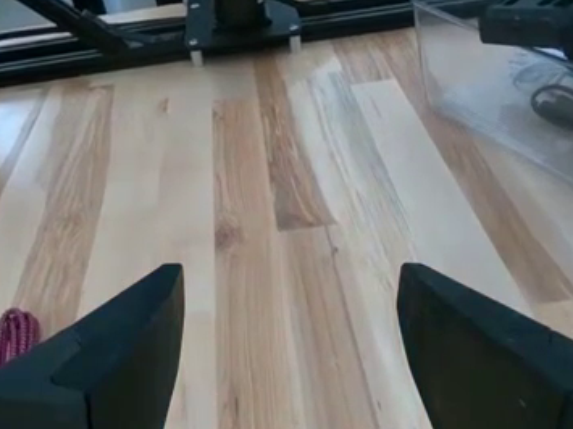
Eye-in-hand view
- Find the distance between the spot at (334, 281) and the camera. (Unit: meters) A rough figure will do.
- About 0.32 m.
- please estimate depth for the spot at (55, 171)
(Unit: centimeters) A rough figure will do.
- About 42 cm.
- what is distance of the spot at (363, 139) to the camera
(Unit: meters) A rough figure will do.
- About 0.42 m.
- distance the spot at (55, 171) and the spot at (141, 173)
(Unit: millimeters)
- About 78 mm.
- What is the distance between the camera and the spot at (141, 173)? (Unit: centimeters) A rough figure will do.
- About 41 cm.
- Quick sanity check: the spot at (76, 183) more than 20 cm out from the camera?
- Yep.
